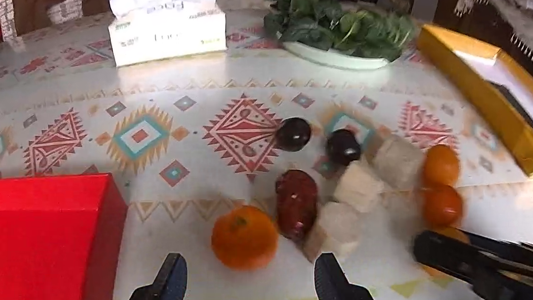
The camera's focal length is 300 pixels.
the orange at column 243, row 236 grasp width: 3.6 cm
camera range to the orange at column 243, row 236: 15.0 cm
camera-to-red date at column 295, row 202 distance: 16.9 cm
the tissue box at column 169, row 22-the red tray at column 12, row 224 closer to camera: the red tray
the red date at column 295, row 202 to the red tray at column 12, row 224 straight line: 21.0 cm
